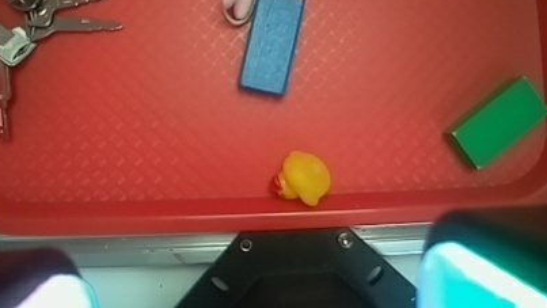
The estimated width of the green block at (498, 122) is 3.2 cm.
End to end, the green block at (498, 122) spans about 6.5 cm.
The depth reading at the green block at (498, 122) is 27.2 cm.
